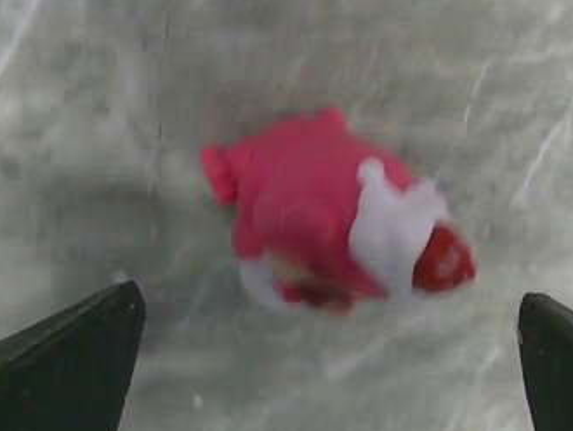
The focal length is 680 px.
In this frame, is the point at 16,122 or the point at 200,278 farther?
the point at 200,278

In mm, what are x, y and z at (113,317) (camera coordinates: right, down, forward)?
(-34, 20, 138)

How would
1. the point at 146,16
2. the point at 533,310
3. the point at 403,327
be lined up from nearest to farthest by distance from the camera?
the point at 533,310 → the point at 146,16 → the point at 403,327

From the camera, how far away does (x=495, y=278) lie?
204 mm

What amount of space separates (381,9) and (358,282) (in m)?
0.07

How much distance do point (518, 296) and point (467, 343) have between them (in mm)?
22

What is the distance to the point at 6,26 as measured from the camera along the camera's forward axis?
146 millimetres

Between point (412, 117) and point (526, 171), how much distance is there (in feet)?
0.14

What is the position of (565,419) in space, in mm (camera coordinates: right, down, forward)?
(47, 34, 110)

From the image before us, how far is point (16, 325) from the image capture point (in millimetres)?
171

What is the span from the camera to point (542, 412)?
0.404 feet

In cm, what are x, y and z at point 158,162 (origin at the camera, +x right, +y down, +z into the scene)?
(-3.0, -1.2, 16.4)

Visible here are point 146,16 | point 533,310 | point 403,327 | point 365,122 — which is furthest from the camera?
point 403,327

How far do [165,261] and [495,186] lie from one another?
0.308 feet

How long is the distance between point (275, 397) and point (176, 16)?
11.0cm

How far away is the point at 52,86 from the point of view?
152 mm

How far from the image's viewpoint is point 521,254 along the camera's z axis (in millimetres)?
203

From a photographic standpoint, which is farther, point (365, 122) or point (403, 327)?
point (403, 327)

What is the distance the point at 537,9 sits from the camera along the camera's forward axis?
0.17 m

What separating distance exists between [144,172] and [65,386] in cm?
6.2

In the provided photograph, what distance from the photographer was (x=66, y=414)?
11.7 centimetres

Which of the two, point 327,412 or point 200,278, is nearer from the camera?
point 200,278

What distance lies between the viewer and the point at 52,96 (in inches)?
6.03
